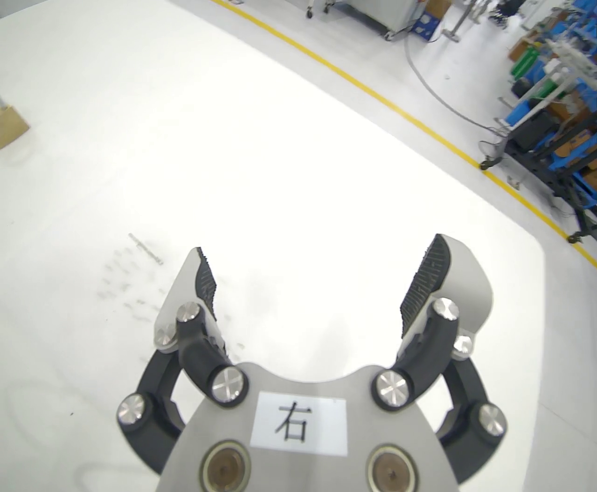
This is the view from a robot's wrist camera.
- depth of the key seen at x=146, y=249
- Approximately 8.1 inches.
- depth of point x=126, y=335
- Approximately 6.9 inches.
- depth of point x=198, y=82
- Approximately 12.3 inches.
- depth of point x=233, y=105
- Approximately 12.3 inches.
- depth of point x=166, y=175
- Approximately 9.5 inches.
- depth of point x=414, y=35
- Approximately 112.1 inches.
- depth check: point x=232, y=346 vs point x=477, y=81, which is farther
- Point x=477, y=81.
